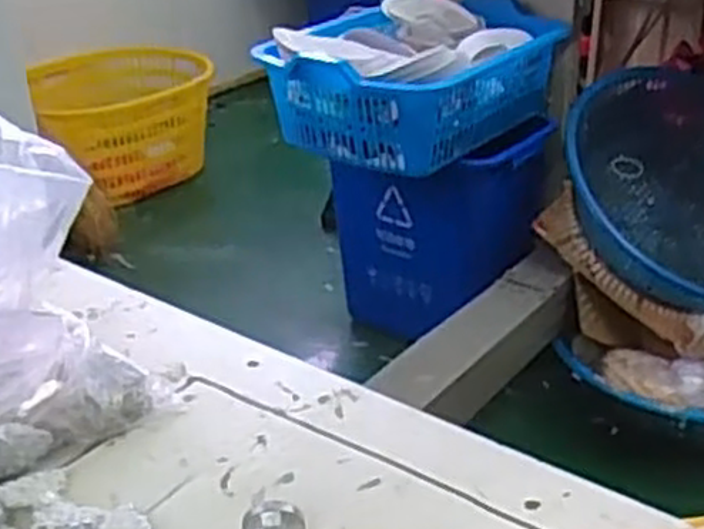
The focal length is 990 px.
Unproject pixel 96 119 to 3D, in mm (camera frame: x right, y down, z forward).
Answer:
(-658, -374, 2614)

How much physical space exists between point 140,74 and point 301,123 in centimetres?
116.0

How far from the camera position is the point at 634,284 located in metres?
1.665

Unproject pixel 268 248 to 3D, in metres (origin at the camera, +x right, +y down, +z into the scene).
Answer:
(-0.199, -0.037, 2.391)

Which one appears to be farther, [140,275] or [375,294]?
[140,275]

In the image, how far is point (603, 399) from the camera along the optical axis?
1.726 m

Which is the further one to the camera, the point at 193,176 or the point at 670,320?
the point at 193,176

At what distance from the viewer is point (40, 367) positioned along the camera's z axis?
0.556 m

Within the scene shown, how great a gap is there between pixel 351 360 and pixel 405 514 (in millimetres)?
1477

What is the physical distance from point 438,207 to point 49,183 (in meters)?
1.288

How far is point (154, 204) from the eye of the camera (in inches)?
100.93

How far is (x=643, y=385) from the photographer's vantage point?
1.607m

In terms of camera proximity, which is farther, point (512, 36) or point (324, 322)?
point (324, 322)

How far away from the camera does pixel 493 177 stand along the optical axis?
1723mm

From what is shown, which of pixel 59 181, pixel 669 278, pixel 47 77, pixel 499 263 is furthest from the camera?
pixel 47 77

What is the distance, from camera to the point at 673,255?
180.4 cm

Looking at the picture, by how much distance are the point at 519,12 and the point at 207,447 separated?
1458mm

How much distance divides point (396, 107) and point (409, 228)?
0.336 metres

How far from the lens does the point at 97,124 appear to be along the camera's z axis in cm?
260.4

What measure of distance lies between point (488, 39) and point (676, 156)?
464 millimetres

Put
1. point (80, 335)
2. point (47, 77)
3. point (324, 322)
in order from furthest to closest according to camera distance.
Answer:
point (47, 77) > point (324, 322) > point (80, 335)

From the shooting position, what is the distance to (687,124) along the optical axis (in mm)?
1896

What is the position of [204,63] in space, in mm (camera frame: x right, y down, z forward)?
(-392, -535, 2697)
